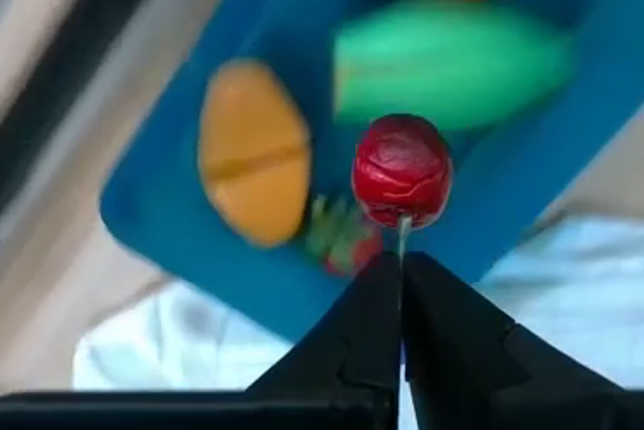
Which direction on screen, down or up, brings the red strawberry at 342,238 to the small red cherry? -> up
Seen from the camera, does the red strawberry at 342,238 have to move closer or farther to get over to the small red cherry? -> closer
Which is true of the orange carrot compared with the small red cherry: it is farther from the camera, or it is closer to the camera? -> farther
